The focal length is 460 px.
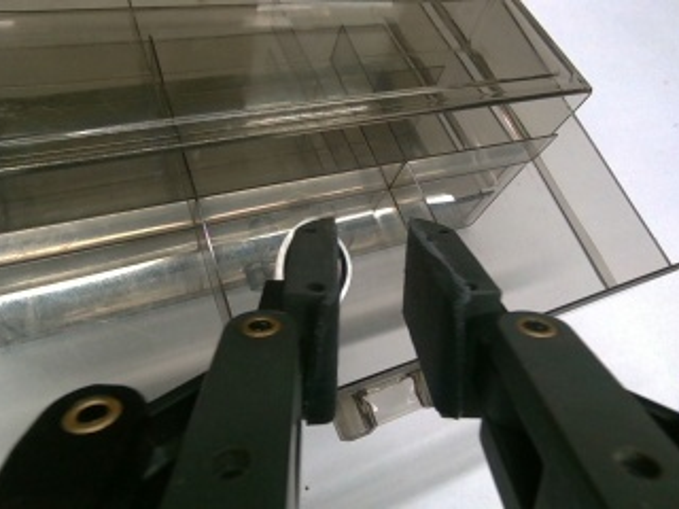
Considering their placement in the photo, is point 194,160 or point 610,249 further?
point 610,249

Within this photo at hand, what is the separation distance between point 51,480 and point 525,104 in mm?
188

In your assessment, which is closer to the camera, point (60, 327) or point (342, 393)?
point (342, 393)

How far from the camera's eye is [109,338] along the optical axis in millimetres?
189

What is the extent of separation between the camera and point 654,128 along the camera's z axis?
352 mm

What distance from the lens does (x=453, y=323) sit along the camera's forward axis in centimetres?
8.1

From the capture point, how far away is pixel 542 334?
0.238 feet

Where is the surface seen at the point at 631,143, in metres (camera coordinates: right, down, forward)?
(0.214, -0.082, 0.336)

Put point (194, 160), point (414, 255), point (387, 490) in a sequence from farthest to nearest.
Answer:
point (387, 490)
point (194, 160)
point (414, 255)

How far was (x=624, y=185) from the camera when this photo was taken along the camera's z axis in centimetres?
31.3

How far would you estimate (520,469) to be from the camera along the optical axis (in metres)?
0.067

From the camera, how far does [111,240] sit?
5.43 inches

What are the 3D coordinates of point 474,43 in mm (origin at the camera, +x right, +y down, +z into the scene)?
(62, -98, 212)

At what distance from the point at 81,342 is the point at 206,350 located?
5.0cm

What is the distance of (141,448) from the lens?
0.197ft

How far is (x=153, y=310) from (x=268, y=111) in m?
0.110

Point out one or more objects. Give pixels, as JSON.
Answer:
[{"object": "smoky clear plastic drawer", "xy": [209, 272]}]

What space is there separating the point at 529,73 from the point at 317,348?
158 mm
